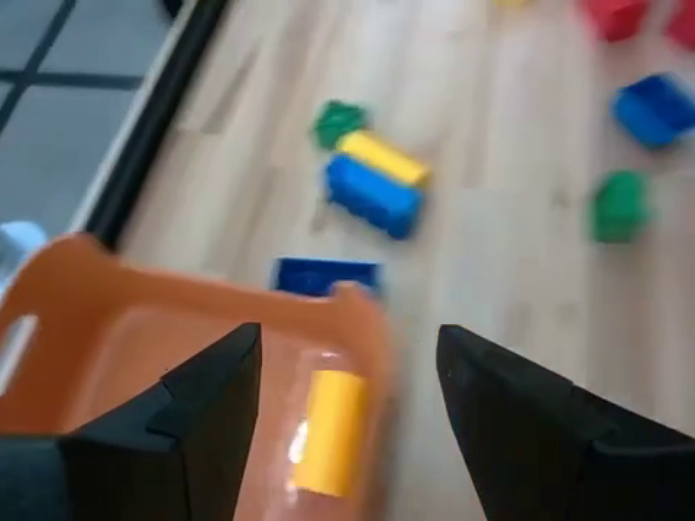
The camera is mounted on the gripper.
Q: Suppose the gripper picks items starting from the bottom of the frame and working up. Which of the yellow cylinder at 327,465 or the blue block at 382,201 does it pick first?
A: The yellow cylinder
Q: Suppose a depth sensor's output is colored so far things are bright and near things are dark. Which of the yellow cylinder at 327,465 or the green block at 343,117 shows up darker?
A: The yellow cylinder
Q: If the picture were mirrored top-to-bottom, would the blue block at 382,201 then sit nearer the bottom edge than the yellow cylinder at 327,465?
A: Yes
